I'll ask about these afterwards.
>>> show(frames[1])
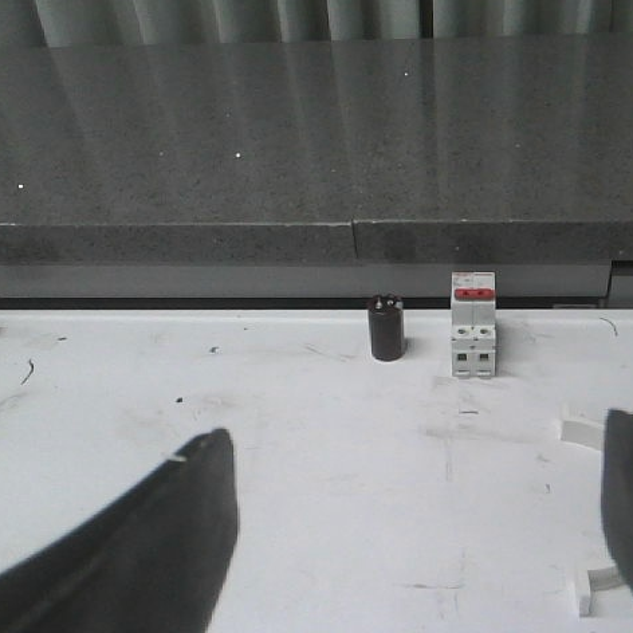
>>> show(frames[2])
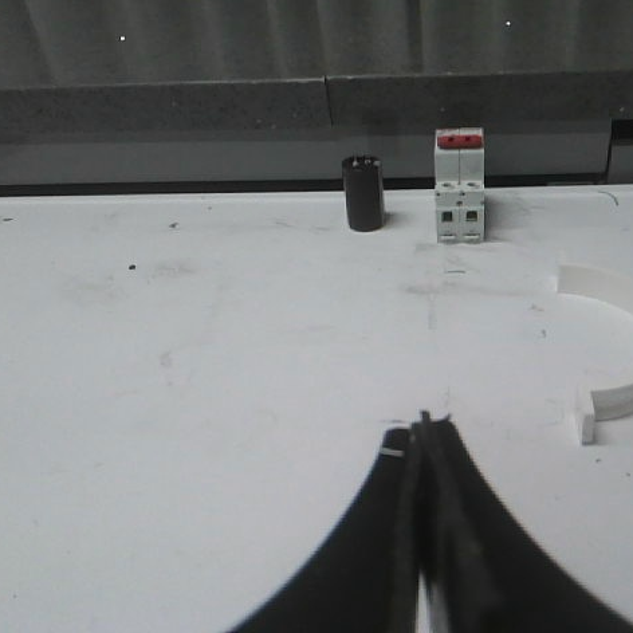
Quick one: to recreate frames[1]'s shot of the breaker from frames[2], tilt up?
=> yes
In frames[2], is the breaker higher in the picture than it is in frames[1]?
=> yes
